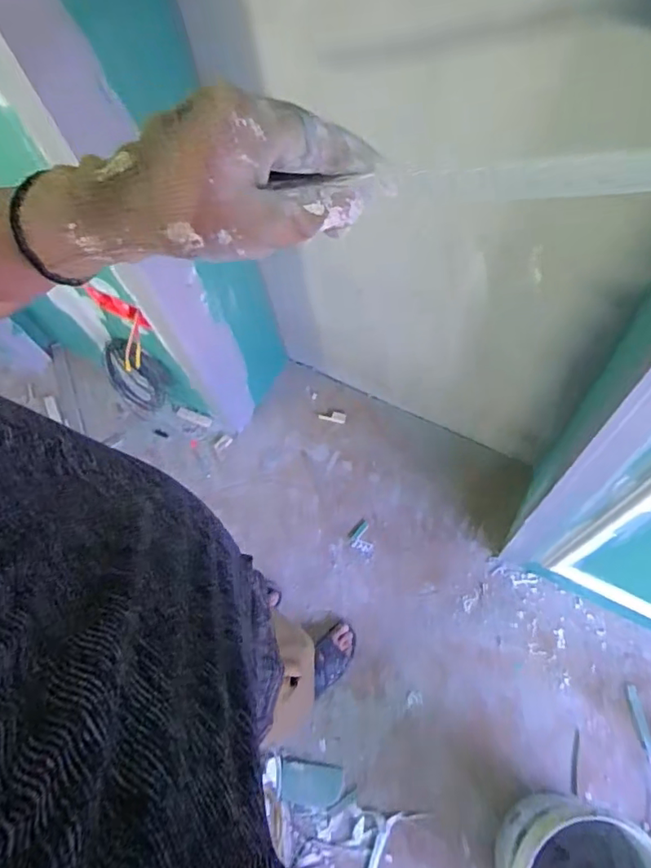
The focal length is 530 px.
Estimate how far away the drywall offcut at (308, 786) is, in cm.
134.3
